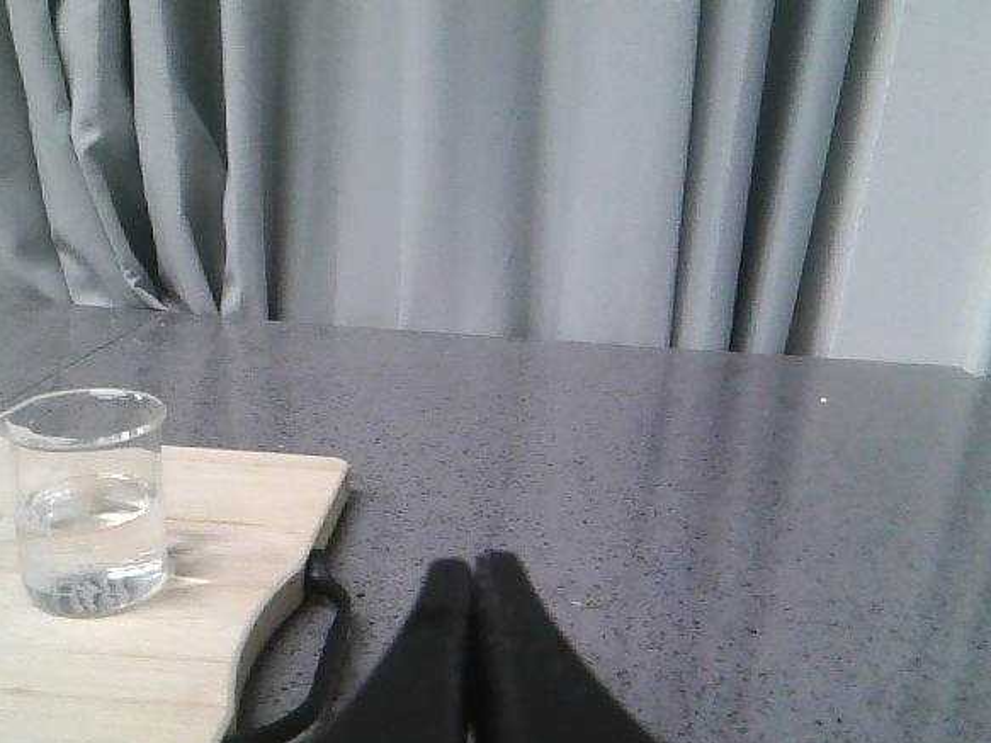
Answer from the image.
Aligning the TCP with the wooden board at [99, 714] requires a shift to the left.
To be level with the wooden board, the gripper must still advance 8.3 centimeters.
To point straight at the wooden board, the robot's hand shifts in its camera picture down.
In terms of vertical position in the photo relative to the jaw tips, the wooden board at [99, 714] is further down.
